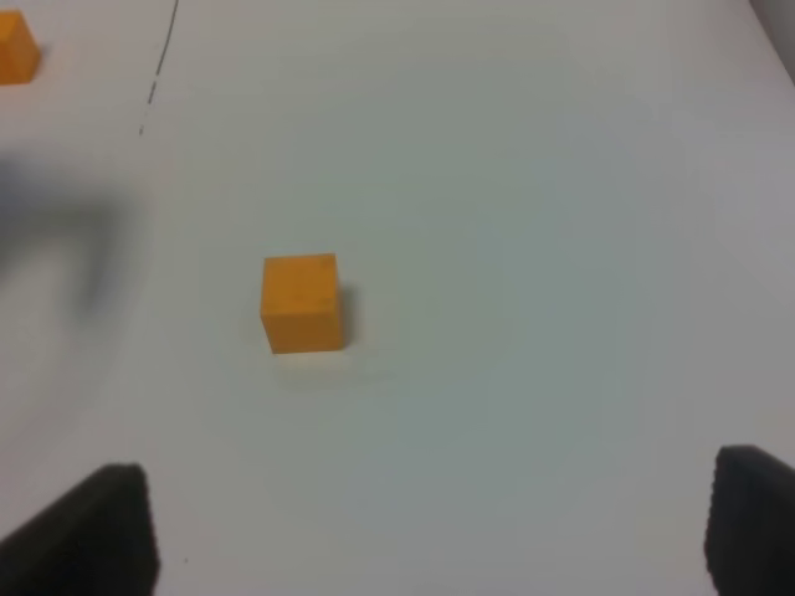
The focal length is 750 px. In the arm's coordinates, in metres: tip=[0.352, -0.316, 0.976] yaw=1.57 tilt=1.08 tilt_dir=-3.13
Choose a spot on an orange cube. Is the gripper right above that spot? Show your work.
Orange cube: at (301, 302)
Spot straight below the gripper: below the image
Gap right in the image ≈ -0.055 m
Gap up in the image ≈ 0.188 m
Image right, in the arm's axes = (cos(yaw), sin(yaw)) = (cos(1.57), sin(1.57)) = (0.001, 1.000)
Image up, in the arm's axes = (-sin(yaw), cos(yaw)) = (-1.000, 0.001)
Move = gap right × image right + gap up × image up = -0.055 × (0.001, 1.000) + 0.188 × (-1.000, 0.001) = (-0.188, -0.055) m
Goal = tip + move = (0.352, -0.316) + (-0.188, -0.055) = (0.164, -0.371) m
Distance to move = √((-0.188)² + (-0.055)²) = 0.196 m
Lined up (within 0.02 m)? 0.196 ≥ 0.02, so no
